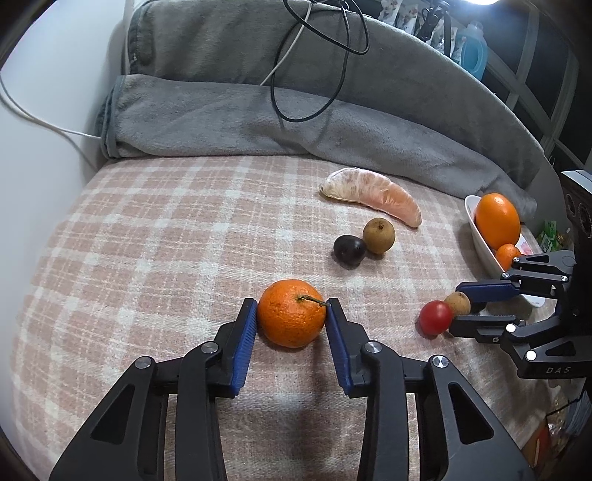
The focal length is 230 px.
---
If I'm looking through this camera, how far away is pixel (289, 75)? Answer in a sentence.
It's roughly 22.1 cm from the lens.
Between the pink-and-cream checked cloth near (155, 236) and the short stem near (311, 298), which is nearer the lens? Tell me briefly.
The short stem, by the look of it.
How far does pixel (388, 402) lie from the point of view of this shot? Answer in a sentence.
I'd say 5.2 cm.
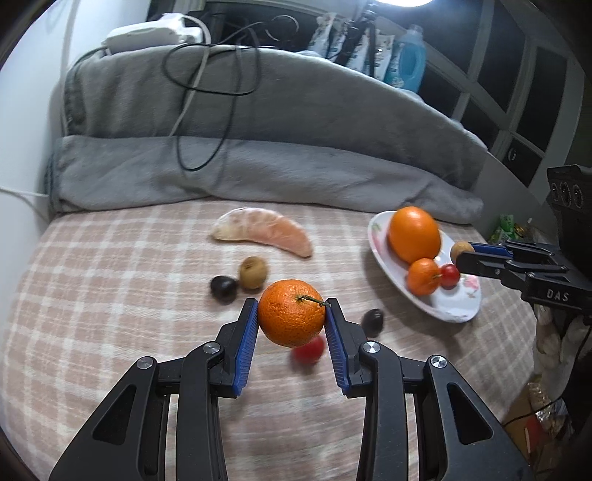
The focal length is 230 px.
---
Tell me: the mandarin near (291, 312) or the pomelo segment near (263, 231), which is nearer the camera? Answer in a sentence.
The mandarin is nearer the lens.
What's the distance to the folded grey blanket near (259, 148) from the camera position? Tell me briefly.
Roughly 27.1 cm from the viewpoint.
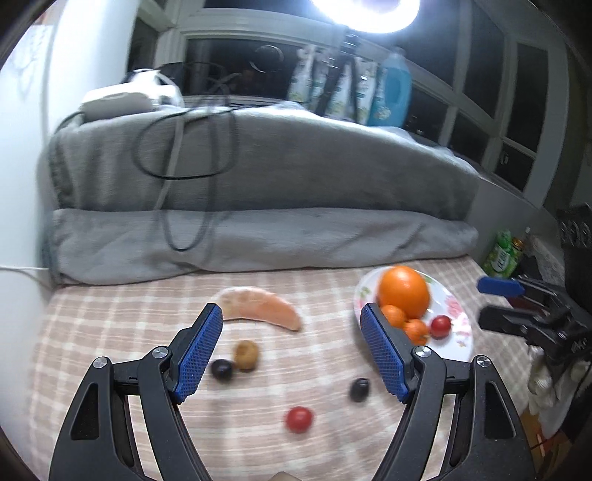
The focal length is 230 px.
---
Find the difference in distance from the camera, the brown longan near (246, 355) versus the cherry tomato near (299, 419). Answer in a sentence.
The brown longan near (246, 355) sits 4.0 cm further back.
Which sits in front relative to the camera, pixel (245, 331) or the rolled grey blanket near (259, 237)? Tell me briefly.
Pixel (245, 331), it seems.
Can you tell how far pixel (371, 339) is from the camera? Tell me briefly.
Maybe 9.9 cm.
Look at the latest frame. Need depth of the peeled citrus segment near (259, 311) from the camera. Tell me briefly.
24.6 cm, roughly.
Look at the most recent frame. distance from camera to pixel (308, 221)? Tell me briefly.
Close to 31.7 cm.
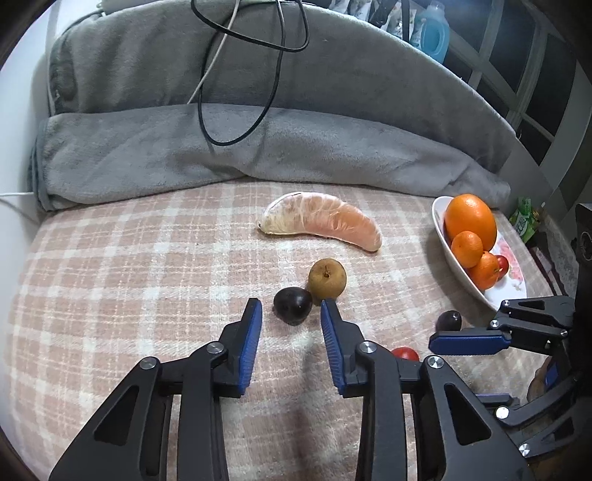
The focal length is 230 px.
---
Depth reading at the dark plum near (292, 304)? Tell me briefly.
Roughly 13.5 cm.
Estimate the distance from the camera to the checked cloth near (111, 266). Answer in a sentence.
I'd estimate 13.4 cm.
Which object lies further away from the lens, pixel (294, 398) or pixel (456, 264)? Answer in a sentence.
I think pixel (456, 264).
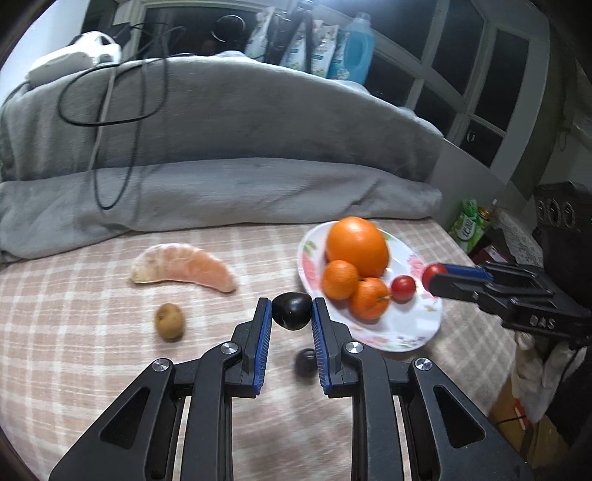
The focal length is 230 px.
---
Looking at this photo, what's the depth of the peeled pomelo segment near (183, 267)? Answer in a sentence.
The camera is 20.2 cm from the peeled pomelo segment near (183, 267).
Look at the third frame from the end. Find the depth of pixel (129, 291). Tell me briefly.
Around 23.5 cm.
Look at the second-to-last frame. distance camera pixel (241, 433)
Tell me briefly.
9.0 cm or so.
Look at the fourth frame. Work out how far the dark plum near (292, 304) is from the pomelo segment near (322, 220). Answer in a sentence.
I'd say 8.5 cm.
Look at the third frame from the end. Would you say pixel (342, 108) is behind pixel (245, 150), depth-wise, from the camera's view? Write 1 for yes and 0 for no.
1
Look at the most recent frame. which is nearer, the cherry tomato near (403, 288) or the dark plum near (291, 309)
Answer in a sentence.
The dark plum is closer.
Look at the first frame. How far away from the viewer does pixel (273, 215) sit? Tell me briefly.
Around 18.2 cm.
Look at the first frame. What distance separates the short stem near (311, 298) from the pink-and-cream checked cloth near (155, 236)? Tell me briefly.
About 12.0 cm.
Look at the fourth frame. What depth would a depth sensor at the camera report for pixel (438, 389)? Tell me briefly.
5.1 cm, roughly.
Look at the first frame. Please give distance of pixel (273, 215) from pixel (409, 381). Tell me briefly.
approx 15.1 cm
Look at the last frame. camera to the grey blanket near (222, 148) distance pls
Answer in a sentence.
The camera is 26.2 cm from the grey blanket near (222, 148).
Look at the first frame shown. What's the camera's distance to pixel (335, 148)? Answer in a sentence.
Pixel (335, 148) sits about 24.7 cm away.
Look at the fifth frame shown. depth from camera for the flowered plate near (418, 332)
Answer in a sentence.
I'd estimate 19.3 cm.
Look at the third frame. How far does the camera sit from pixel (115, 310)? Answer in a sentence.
The camera is 20.8 cm from pixel (115, 310).
